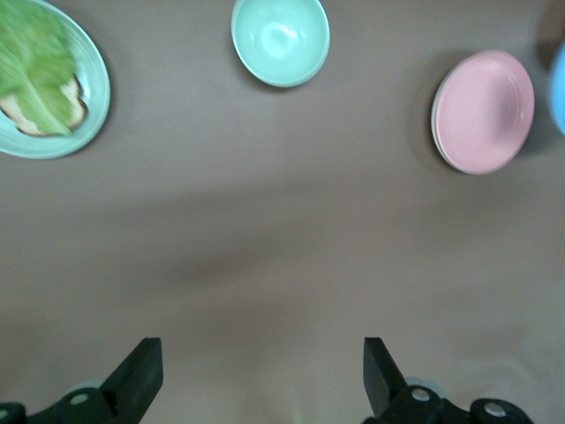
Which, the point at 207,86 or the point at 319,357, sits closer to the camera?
the point at 207,86

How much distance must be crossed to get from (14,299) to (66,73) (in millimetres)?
349

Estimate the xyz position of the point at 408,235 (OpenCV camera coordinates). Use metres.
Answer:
(0.230, 0.037, 0.639)

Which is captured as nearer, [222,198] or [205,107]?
[205,107]

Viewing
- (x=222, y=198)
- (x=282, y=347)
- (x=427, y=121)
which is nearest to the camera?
(x=222, y=198)

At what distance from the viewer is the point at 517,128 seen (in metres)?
0.616

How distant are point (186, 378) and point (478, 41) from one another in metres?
0.780

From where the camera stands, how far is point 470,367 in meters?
0.751

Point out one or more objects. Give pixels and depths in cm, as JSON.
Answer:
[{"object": "green bowl", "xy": [280, 40], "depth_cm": 50.3}, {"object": "lettuce plate", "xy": [53, 84], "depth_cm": 44.6}]

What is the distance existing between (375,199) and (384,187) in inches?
1.00

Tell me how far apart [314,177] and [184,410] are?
490 millimetres

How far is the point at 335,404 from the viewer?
0.697 meters

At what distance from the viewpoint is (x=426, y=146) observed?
0.604 m

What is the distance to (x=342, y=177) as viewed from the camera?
23.08 inches

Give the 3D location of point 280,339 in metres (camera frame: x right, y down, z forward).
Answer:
(-0.009, 0.230, 0.635)

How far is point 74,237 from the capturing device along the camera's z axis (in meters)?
0.519

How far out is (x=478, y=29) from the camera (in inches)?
22.55

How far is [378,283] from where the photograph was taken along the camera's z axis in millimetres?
650
